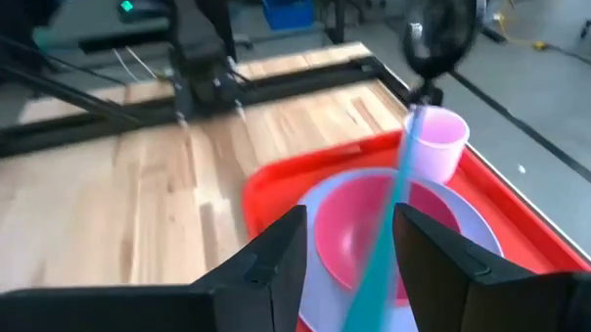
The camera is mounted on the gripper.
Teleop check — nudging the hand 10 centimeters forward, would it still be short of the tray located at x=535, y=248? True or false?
True.
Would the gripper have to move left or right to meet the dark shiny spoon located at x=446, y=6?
Right.
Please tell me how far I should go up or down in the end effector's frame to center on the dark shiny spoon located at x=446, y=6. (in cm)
7.4 centimeters up.
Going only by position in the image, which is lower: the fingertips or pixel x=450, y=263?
Pixel x=450, y=263.
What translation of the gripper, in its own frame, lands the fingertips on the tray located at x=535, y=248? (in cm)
26.4 centimeters right / 18.5 centimeters down / 23.7 centimeters forward.
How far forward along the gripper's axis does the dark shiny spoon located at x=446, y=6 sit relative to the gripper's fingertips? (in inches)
3.4 inches.
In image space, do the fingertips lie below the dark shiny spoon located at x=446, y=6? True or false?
True.
